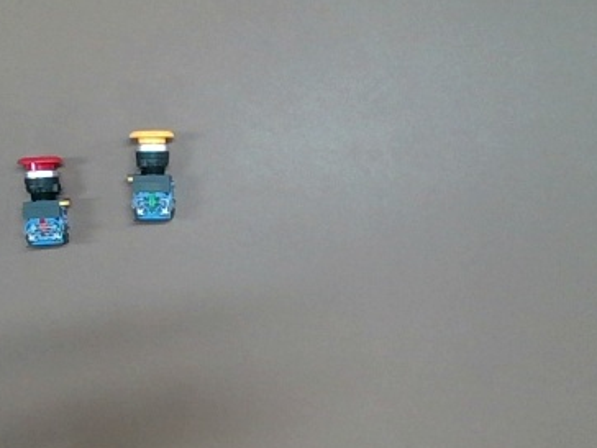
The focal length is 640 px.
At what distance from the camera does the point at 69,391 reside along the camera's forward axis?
0.567 m

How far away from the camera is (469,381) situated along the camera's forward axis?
2.001ft

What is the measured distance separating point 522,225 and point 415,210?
0.328 ft

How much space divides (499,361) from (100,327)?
376 mm

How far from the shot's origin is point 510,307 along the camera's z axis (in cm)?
61.2

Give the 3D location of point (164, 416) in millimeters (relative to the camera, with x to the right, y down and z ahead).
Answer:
(-127, 182, 578)

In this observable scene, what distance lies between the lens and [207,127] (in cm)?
57.6

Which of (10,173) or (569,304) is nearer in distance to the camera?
(10,173)

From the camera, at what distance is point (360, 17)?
0.588 metres

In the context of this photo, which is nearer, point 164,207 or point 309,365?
point 164,207

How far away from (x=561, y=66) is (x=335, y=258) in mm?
264

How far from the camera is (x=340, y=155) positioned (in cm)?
59.0

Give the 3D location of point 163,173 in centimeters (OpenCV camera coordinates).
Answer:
(-11.9, -4.4, 55.4)

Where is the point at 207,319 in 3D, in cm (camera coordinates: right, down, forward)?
(-8.5, 8.9, 58.0)

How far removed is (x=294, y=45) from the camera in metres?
0.583

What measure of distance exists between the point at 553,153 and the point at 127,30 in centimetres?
39.9

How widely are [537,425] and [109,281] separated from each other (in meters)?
0.430

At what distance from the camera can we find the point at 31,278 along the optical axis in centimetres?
56.1

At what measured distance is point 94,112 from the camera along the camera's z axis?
22.23 inches

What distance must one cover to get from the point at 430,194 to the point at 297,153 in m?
0.127

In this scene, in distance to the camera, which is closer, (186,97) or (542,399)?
(186,97)
